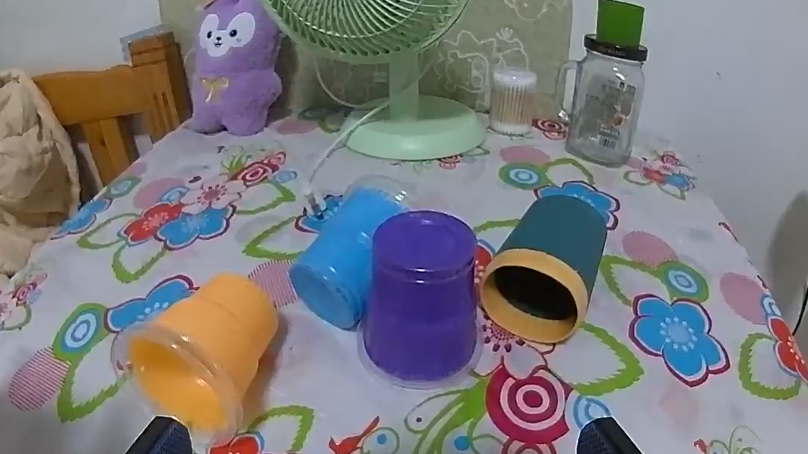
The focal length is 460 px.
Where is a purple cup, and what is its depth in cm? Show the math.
Pixel: (419, 322)
Edge pixels: (419, 211), (419, 384)
Span in pixels = 384 − 211 = 173 px
Real span ≈ 9.4 cm
Depth = focal length × real span / span in pixels = 460 × 9.4 / 173 = 25.0 cm
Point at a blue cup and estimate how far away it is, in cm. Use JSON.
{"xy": [332, 275], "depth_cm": 26.0}
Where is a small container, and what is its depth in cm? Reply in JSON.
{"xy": [606, 96], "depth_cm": 41.9}
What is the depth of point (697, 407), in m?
0.227
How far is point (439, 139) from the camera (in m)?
0.478
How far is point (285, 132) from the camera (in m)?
0.557
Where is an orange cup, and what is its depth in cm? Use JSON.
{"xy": [195, 360], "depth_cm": 19.8}
